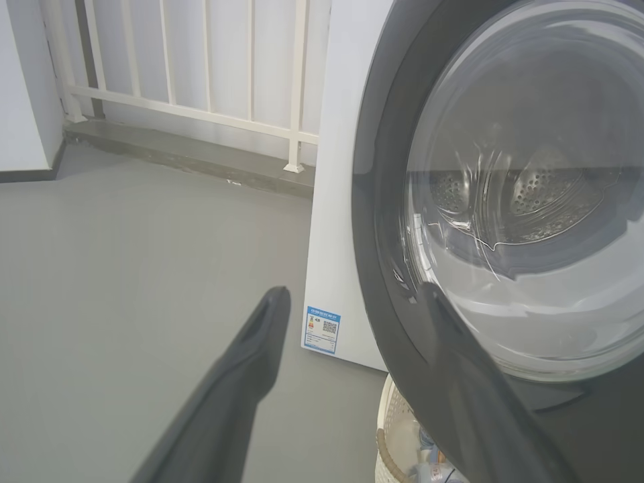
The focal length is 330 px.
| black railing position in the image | Can't see any black railing |
| the white railing at pixel 208,74 observed depth | 1181 millimetres |
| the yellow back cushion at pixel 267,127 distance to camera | Yellow back cushion not found |
